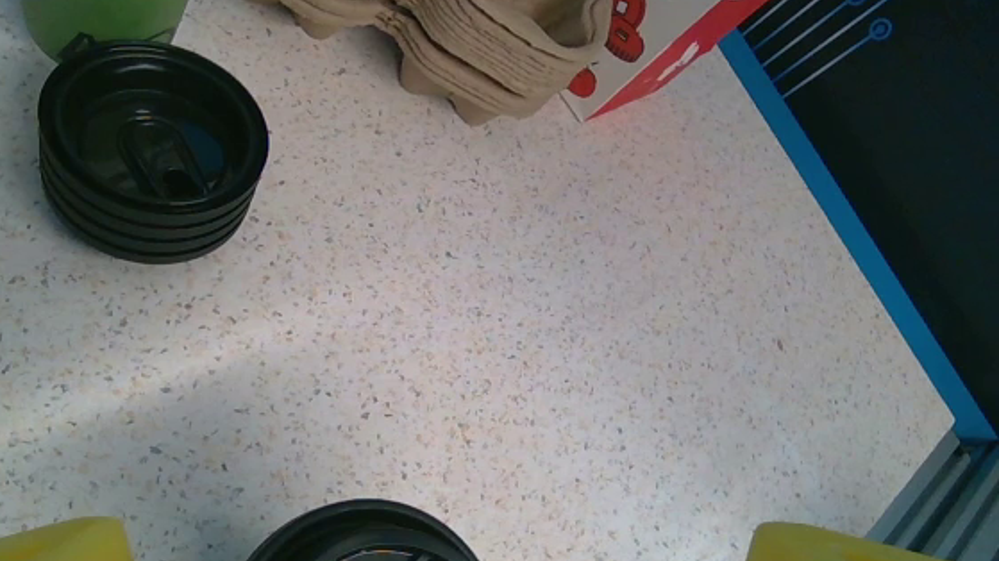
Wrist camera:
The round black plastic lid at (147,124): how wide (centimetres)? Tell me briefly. About 8.9cm, judging by the image.
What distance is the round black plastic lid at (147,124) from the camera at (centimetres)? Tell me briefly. 30.1cm.
